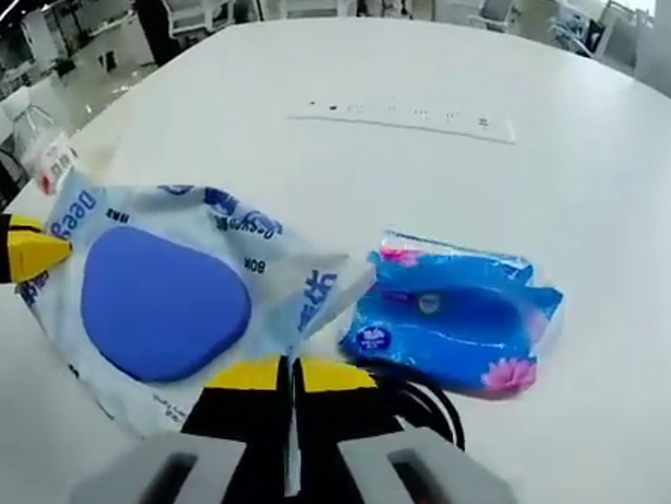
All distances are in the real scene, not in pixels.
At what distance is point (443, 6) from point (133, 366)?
2.891 meters

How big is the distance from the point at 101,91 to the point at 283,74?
397.8cm

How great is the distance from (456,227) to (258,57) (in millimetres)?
530

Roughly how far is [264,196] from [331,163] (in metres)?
0.076

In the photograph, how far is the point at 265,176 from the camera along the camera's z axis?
0.299m

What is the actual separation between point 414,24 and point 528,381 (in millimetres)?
816

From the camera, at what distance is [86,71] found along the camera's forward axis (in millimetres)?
3125

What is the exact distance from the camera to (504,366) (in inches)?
6.50

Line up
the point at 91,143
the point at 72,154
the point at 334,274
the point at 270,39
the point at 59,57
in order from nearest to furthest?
the point at 334,274
the point at 72,154
the point at 91,143
the point at 270,39
the point at 59,57

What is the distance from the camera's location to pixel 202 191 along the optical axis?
158mm

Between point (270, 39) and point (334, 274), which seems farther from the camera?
point (270, 39)

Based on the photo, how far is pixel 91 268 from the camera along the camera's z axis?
5.72 inches

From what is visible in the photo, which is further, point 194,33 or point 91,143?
point 194,33

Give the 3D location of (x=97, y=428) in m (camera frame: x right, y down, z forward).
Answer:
(-0.159, 0.132, 0.151)

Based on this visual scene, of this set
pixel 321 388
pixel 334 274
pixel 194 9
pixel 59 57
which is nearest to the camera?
pixel 321 388

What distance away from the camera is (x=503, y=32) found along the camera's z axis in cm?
152.8

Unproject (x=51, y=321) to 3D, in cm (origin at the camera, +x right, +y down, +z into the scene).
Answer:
(-16.5, 4.8, 13.0)

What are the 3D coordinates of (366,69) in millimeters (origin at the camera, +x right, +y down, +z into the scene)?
(58, -289, 451)

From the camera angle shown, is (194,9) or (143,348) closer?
(143,348)

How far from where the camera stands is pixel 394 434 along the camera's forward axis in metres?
0.069

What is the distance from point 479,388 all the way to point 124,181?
40.9cm

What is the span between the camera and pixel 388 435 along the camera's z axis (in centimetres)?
6.9

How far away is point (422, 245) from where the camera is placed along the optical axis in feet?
0.786
